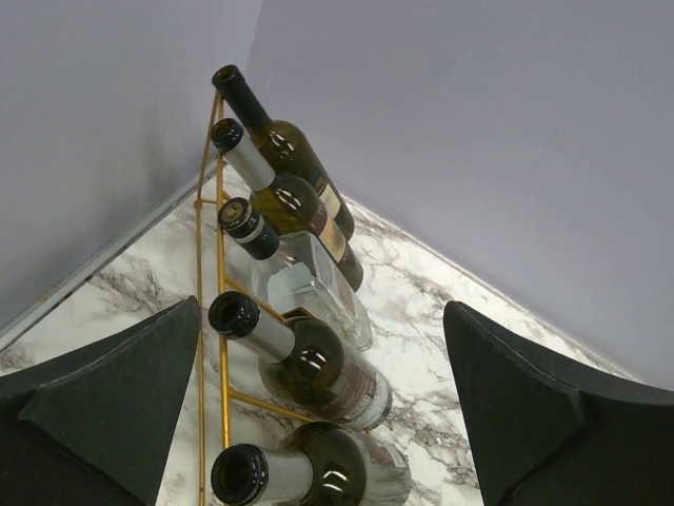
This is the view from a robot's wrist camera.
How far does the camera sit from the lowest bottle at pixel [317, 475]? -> 26.2 centimetres
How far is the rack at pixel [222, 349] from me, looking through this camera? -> 26.7 centimetres
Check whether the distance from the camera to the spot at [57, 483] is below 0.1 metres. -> Yes
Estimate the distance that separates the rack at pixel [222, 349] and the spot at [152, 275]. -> 28.3 centimetres
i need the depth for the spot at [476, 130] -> 58.7 centimetres
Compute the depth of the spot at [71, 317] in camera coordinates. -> 43.8 centimetres
